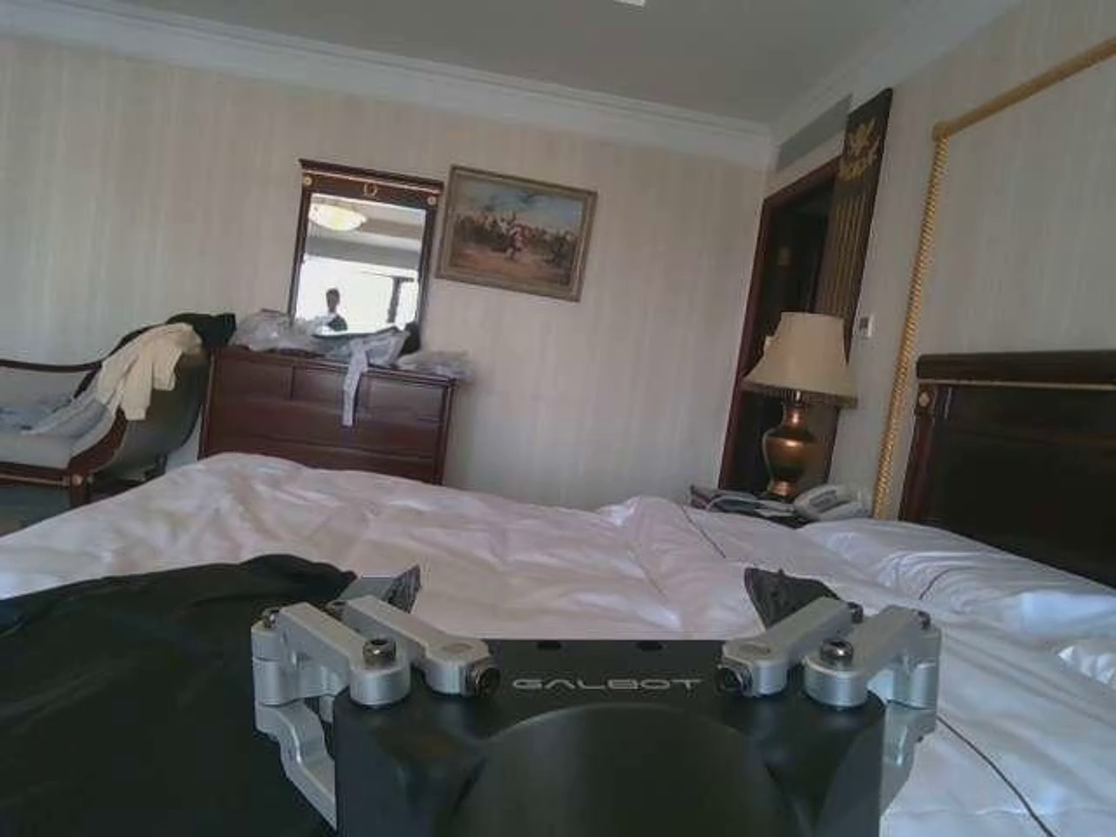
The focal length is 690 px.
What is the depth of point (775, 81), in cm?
332.5
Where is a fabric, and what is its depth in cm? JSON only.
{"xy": [136, 370], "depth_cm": 290.5}
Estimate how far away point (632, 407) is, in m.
3.95
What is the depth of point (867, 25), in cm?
273.7
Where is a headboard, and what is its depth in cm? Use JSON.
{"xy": [1013, 449], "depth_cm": 180.1}
